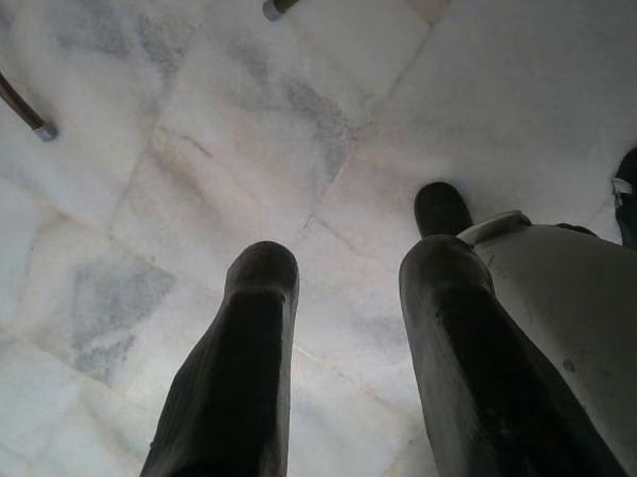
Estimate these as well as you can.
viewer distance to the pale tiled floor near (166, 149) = 63.7 centimeters
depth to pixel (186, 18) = 60.3 centimeters
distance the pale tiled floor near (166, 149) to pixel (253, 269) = 60.3 centimeters
